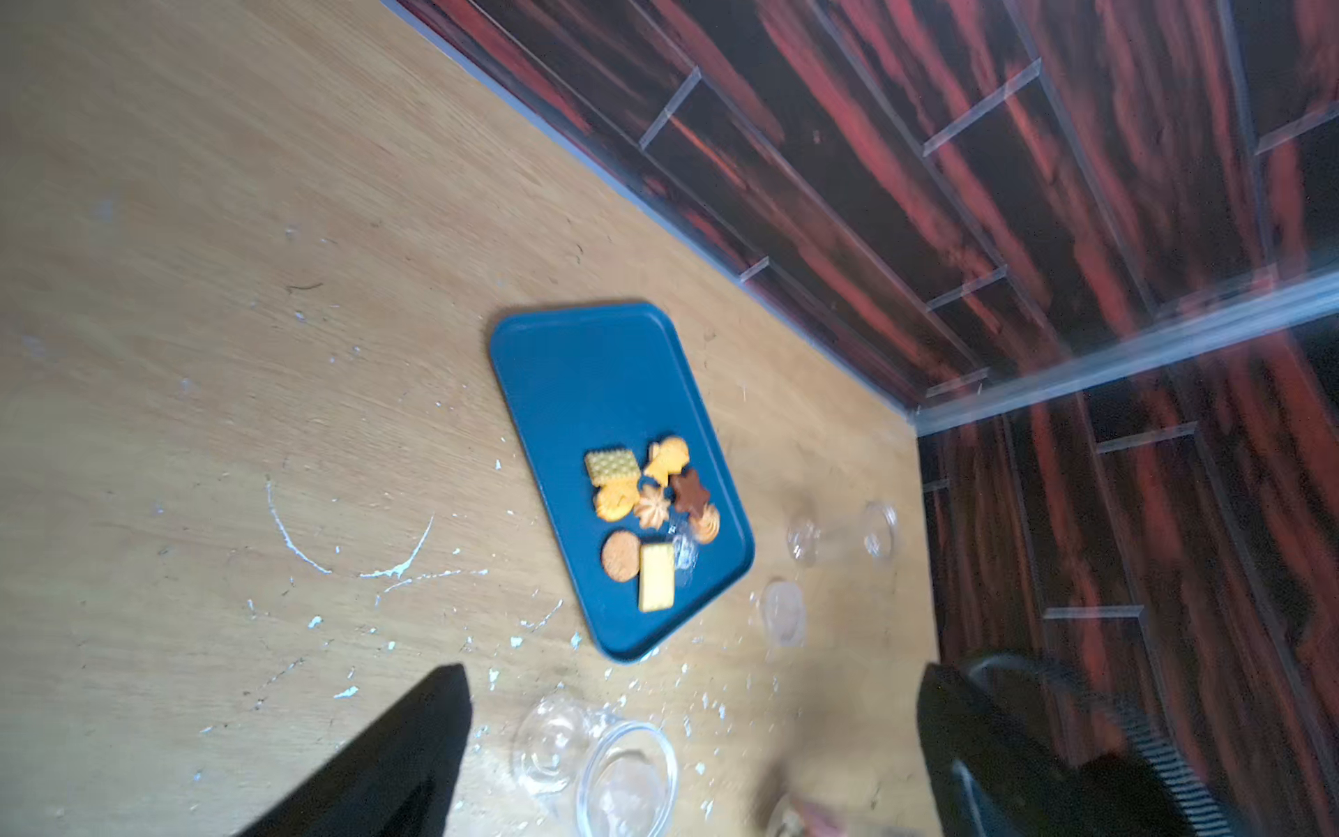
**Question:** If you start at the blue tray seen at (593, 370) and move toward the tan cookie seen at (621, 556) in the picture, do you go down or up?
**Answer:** Down.

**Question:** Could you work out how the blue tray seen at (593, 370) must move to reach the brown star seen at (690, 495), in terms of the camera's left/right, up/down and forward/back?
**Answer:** 9.8 centimetres to the right; 12.0 centimetres down; 1.5 centimetres forward.

